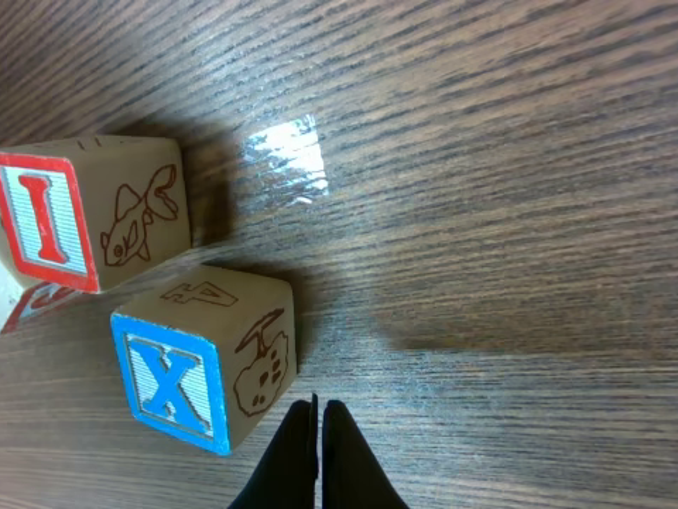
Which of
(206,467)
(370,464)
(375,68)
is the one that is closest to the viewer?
(370,464)

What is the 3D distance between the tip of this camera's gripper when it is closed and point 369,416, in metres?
0.026

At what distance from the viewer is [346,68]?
0.091 meters

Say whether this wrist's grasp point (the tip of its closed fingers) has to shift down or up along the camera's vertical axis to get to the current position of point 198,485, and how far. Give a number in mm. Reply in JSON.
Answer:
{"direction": "down", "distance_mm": 48}

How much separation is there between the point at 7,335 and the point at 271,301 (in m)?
0.147

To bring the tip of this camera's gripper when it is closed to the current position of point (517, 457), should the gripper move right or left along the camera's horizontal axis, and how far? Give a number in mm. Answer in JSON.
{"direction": "right", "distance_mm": 44}

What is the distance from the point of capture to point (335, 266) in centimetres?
10.6

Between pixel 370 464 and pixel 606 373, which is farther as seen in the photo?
pixel 606 373

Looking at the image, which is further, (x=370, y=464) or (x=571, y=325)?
(x=571, y=325)

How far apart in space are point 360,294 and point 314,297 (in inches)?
0.49

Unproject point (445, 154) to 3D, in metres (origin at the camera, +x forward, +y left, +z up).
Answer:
(0.088, -0.020, 0.019)

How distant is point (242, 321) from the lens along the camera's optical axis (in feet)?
0.309

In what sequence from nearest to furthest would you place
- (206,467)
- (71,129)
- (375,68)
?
(375,68) < (71,129) < (206,467)

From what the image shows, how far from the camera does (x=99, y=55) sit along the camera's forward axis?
0.115 m

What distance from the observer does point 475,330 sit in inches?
3.85

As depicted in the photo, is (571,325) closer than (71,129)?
Yes

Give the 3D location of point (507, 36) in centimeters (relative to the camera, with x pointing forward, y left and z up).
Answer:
(7.8, -2.8, 3.7)

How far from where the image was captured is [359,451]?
0.229 feet

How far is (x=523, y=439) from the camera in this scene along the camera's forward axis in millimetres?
102

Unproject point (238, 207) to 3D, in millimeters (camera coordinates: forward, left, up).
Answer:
(112, 25, 12)

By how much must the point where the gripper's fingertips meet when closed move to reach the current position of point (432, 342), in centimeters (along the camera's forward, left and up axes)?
(0.8, -2.5, 1.5)

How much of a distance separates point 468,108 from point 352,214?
32 millimetres

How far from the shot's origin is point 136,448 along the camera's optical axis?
170mm

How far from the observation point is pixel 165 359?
0.092 m

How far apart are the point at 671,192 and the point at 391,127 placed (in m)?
0.048

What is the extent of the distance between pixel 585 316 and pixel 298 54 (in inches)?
2.99

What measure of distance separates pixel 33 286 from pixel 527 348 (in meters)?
0.116
